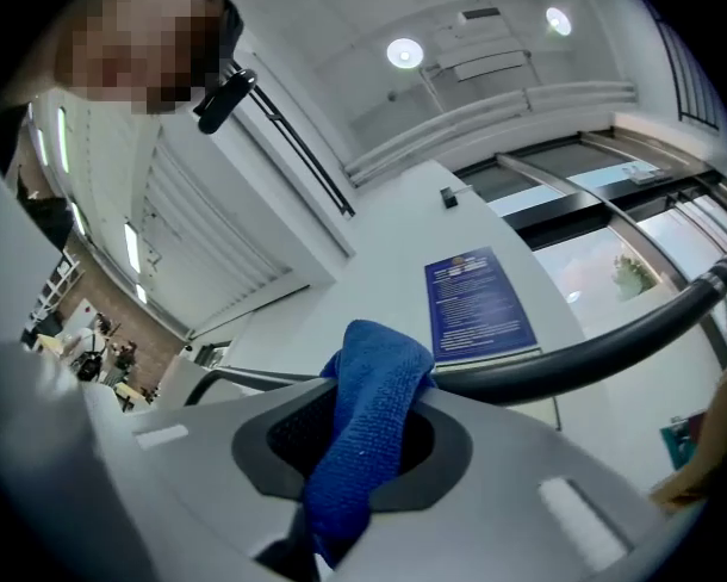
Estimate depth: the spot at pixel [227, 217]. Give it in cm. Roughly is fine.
The spot at pixel [227, 217] sits about 125 centimetres away.

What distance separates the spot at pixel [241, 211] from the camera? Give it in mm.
It's about 948 millimetres away.

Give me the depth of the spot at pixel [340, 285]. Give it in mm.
The depth is 1143 millimetres.

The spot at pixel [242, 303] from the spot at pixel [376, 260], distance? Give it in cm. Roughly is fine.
That's roughly 192 centimetres.

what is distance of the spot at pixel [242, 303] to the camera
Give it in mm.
I'd say 2056 millimetres.

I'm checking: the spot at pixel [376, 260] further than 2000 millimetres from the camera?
No.

